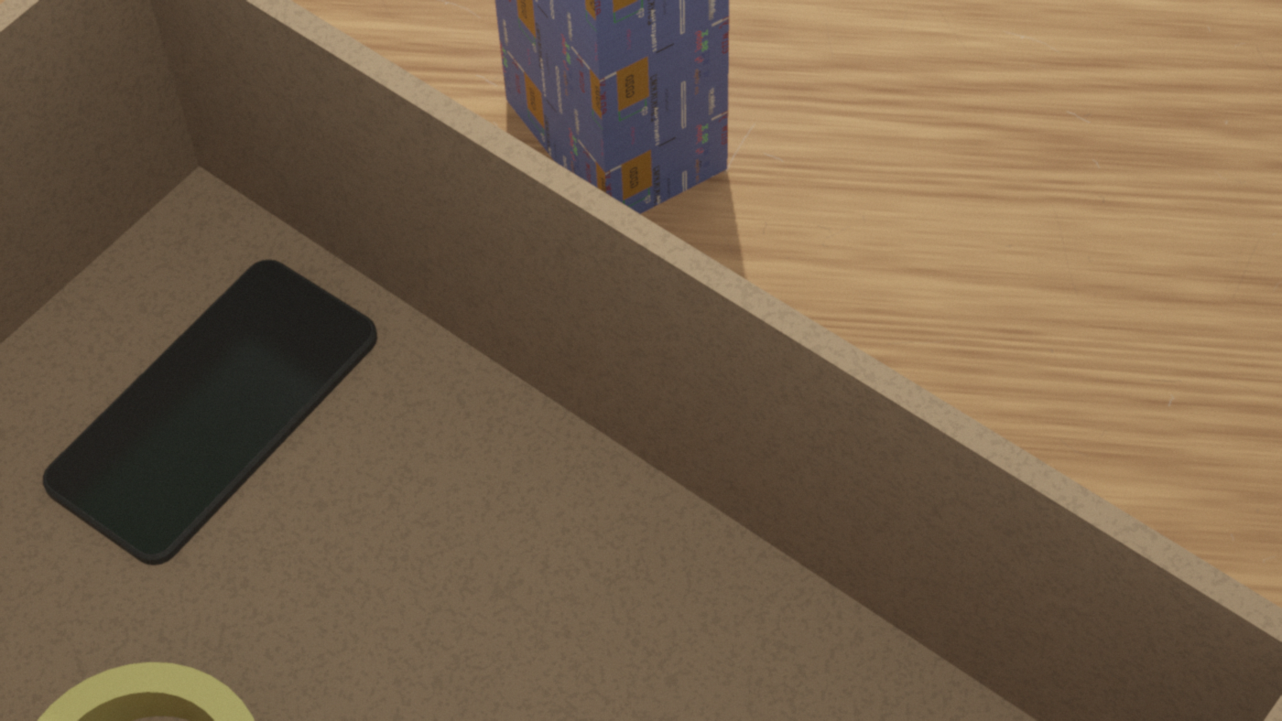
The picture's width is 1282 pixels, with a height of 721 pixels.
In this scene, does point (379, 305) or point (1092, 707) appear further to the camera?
point (379, 305)

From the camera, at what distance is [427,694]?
3.199 feet

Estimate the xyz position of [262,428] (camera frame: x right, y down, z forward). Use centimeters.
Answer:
(-17.2, 3.1, 104.1)

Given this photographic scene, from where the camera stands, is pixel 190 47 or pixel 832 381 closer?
pixel 832 381

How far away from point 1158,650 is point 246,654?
387 millimetres

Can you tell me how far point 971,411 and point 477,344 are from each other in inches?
9.05

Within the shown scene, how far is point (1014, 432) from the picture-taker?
3.424 feet

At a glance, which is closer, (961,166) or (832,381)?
(832,381)

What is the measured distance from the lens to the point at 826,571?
0.99 m

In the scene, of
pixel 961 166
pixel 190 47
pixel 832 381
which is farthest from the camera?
pixel 961 166

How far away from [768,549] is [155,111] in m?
0.36

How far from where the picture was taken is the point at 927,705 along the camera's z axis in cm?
96.6

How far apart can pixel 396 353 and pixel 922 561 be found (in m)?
0.28

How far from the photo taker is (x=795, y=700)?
0.97 m

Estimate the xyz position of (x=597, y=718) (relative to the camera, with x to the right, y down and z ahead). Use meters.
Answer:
(-0.018, 0.151, 0.967)

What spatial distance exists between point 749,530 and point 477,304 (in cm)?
15.9

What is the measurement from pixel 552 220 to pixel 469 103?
0.24m

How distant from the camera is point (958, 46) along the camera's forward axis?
46.14 inches

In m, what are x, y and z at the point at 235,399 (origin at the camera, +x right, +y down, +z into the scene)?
(-0.186, 0.018, 1.051)

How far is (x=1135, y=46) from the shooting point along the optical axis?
116.9cm

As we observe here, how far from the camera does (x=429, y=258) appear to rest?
1.03m

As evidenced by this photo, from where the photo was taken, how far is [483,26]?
1188 millimetres

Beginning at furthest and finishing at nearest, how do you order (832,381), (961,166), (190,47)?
(961,166) > (190,47) > (832,381)
